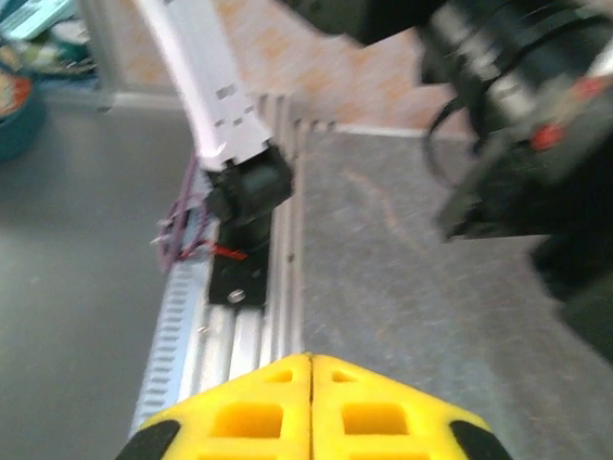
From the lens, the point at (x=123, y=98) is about 70.1 cm away.
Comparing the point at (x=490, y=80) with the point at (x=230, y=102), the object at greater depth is the point at (x=230, y=102).
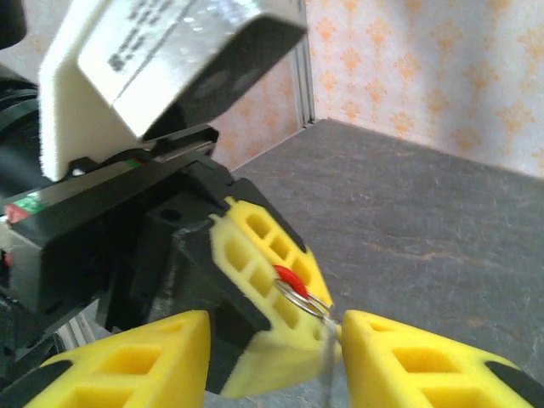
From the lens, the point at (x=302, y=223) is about 59.1 cm away.
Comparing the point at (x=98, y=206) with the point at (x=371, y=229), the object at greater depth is the point at (x=371, y=229).
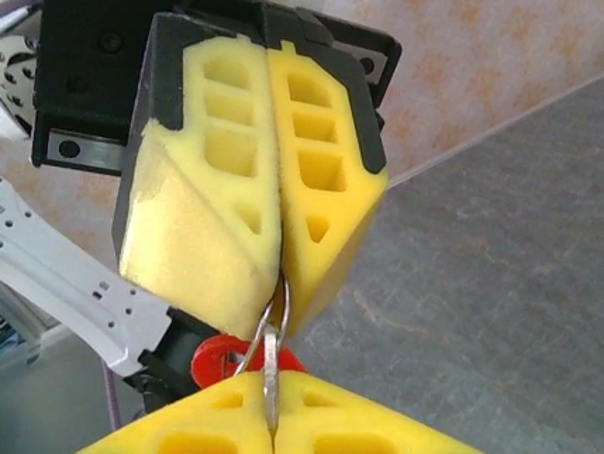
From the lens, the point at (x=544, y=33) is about 80.4 cm away.
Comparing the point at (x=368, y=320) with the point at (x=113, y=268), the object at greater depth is the point at (x=113, y=268).
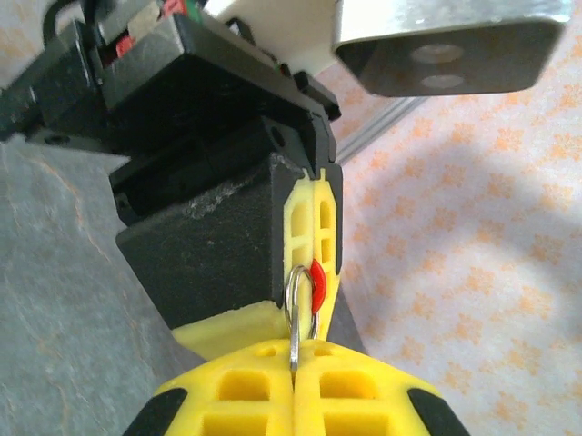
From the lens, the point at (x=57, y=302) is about 40.8 cm away.
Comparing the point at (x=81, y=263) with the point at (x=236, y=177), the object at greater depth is the point at (x=81, y=263).
